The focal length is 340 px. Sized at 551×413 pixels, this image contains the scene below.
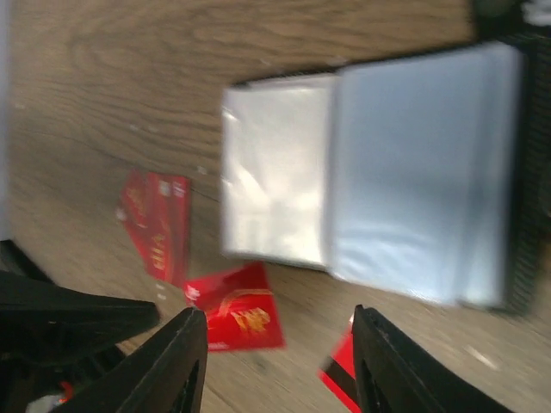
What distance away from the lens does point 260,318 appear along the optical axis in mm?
210

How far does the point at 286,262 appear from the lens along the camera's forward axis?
7.67 inches

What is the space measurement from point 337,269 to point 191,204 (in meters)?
0.129

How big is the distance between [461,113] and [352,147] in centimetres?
4.4

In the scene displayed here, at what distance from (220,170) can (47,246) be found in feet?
1.109

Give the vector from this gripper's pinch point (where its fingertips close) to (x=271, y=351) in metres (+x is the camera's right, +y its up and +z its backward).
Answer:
(-0.003, -0.055, -0.111)

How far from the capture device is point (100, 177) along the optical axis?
12.94 inches

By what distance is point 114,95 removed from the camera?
11.95 inches

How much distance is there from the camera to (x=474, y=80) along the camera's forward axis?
12.2 cm

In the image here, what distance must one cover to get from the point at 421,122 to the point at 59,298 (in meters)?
0.177

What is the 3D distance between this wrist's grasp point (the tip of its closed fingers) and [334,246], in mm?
71

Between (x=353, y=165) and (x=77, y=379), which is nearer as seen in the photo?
(x=353, y=165)

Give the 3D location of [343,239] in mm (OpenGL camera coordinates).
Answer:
(32, -15, -155)

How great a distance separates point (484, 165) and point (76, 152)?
0.378 meters

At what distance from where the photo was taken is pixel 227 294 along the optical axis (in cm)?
22.7

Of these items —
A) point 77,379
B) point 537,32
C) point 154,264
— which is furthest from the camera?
point 77,379

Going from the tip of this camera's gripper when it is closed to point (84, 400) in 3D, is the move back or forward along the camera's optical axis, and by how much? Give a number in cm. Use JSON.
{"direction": "back", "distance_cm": 4.4}

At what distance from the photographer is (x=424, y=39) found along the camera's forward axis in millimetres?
142

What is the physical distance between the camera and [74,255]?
0.380 m

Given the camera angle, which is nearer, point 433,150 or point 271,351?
point 433,150

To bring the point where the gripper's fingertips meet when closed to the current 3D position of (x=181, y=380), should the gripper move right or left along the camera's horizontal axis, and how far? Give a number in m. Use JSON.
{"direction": "left", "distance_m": 0.023}

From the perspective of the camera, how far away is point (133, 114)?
0.284m

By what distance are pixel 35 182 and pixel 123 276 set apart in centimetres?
23.8

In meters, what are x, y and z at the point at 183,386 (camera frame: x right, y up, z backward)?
(-0.021, -0.043, -0.079)

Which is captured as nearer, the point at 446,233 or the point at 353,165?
the point at 446,233

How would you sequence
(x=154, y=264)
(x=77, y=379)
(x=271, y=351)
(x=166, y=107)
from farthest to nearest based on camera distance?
(x=77, y=379), (x=154, y=264), (x=166, y=107), (x=271, y=351)

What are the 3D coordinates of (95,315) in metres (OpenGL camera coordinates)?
(-0.085, -0.052, -0.159)
